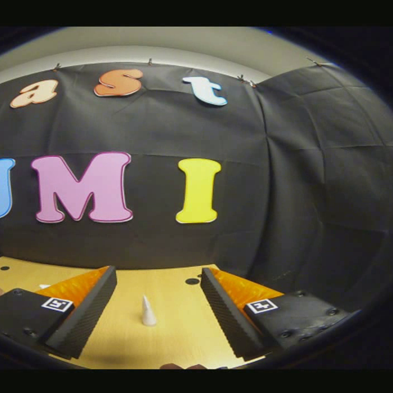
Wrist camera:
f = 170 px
<question>Which object, pixel (238, 250) or the white tube located at (147, 311), has more distance to the camera?</question>
<answer>pixel (238, 250)</answer>
<question>depth of pixel (227, 291)</question>
<answer>~9.7cm</answer>
<question>How far off is pixel (238, 250) from the white tube located at (147, 311)?</question>
<answer>~56.7cm</answer>
<question>What is the depth value of pixel (36, 150)?</question>
<answer>~37.8cm</answer>
<question>How far does the camera sit from pixel (59, 171)?</question>
<answer>~43.4cm</answer>
<question>Guess how far pixel (174, 231) is from the lens.</question>
<answer>~64.1cm</answer>
